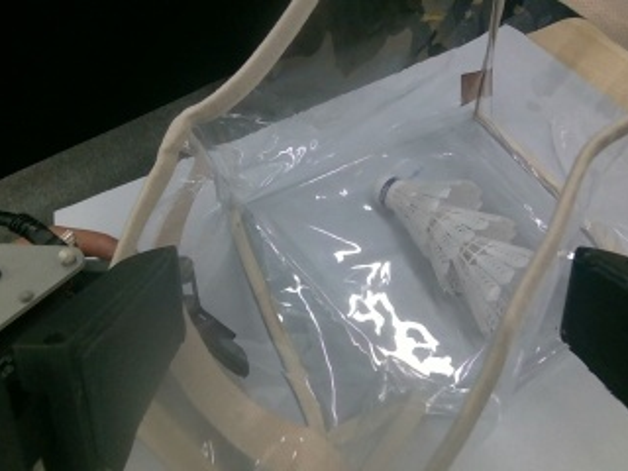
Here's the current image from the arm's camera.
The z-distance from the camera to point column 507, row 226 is 10.8 in.
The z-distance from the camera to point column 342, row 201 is 14.1 in.
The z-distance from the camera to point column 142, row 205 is 6.3 in.
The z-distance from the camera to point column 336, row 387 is 10.7 in.
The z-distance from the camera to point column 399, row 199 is 12.4 in.
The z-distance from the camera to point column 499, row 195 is 13.2 in.
